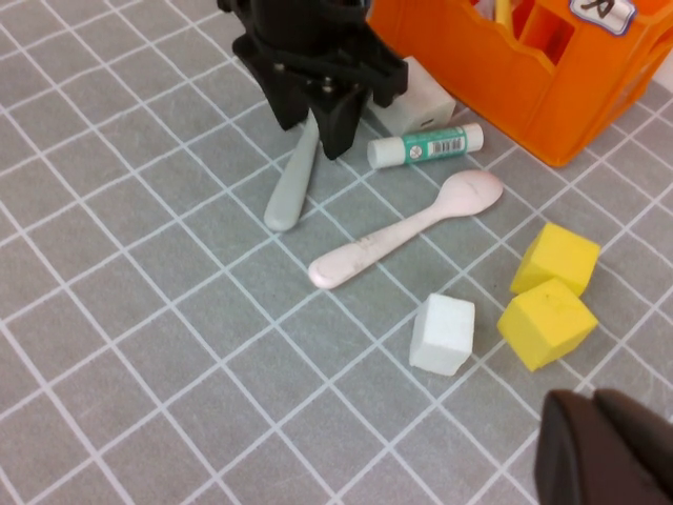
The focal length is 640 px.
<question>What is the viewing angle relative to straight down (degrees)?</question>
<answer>33</answer>
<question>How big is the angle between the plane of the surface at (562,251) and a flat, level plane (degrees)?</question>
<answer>2</answer>
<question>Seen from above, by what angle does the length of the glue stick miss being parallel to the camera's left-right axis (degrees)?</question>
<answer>19</answer>
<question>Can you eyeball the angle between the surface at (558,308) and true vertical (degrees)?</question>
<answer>87</answer>
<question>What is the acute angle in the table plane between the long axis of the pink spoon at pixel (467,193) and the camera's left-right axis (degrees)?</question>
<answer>33</answer>
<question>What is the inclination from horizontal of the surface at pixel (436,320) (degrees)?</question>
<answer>2</answer>
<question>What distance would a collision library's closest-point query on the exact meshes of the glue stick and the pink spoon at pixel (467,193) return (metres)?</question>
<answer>0.016</answer>
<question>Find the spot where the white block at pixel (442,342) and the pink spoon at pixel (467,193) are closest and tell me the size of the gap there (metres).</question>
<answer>0.048</answer>
